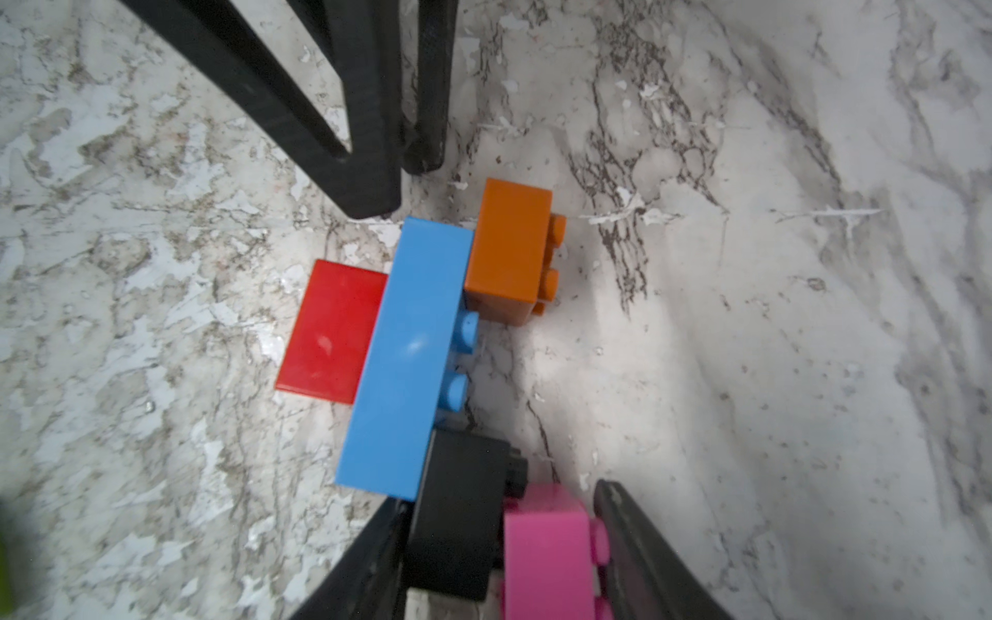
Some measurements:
Query: State the distance between the gripper fingertips and the orange brick @ (511, 278).
Result: 5.8 cm
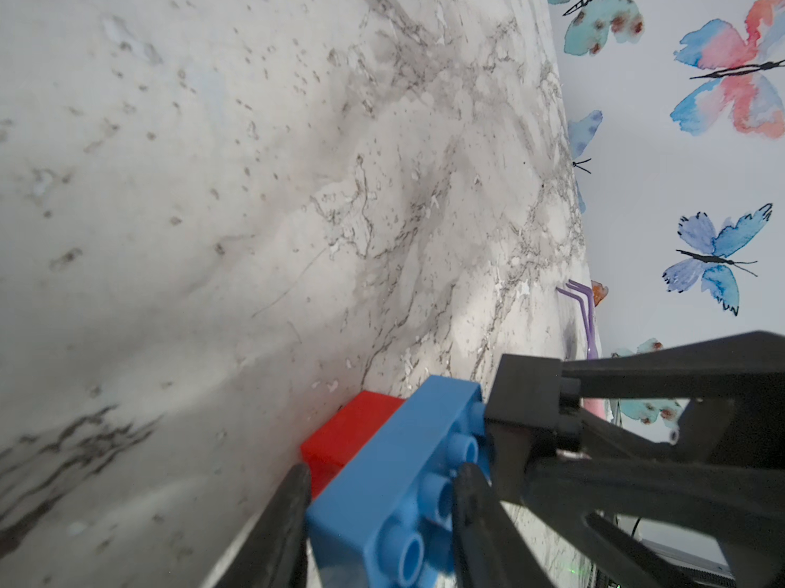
Query: State the distance between the gripper fingertips and the blue lego brick @ (380, 520).
Result: 2.1 cm
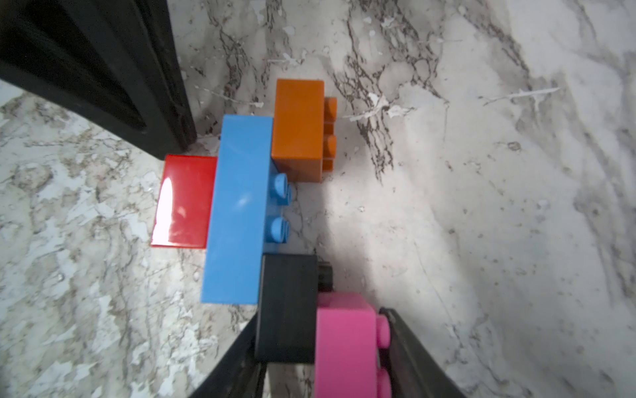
Query: State the distance between the gripper fingertips and the orange brick @ (314, 159).
Result: 6.5 cm
